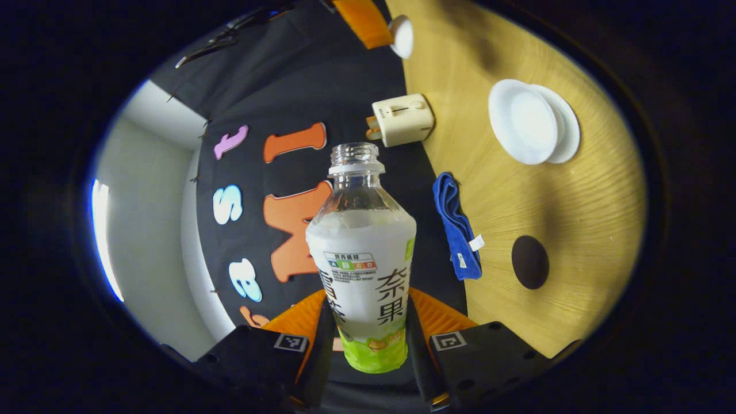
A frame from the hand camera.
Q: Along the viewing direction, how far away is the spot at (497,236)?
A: Roughly 276 mm from the viewpoint.
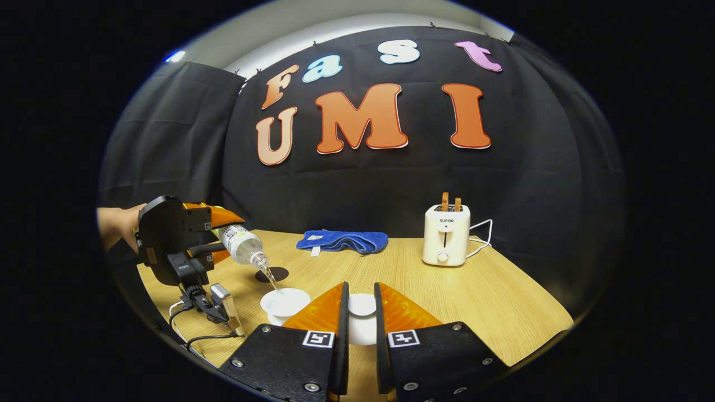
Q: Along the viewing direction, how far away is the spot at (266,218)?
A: Roughly 837 mm from the viewpoint.
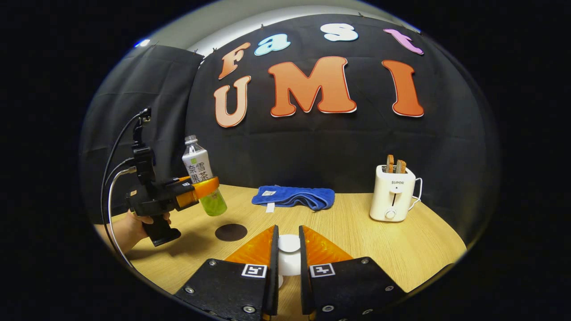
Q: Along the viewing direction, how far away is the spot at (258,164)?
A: Roughly 685 mm from the viewpoint.
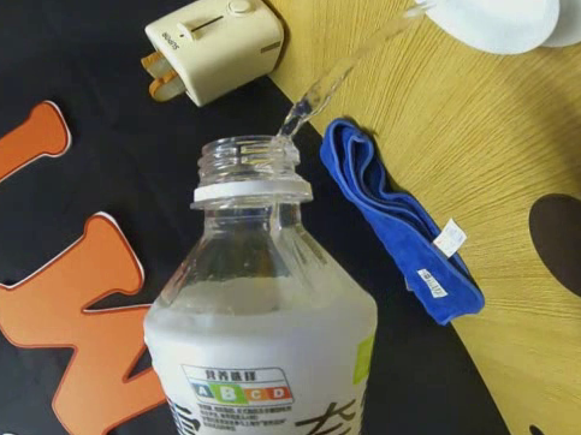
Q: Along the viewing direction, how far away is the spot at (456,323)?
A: Roughly 541 mm from the viewpoint.
